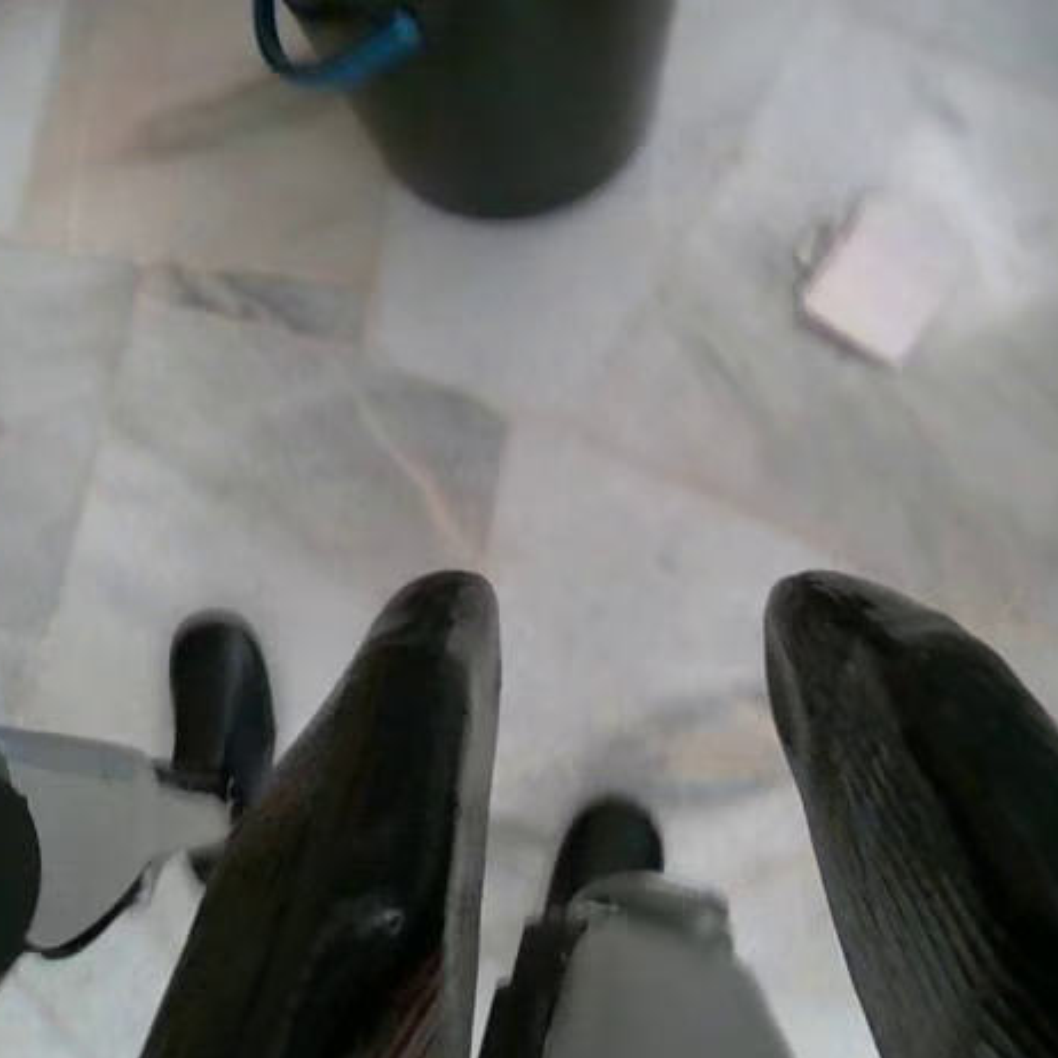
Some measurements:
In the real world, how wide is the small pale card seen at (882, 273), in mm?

approximately 96 mm

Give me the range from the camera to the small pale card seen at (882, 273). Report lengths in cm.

approximately 70.2 cm

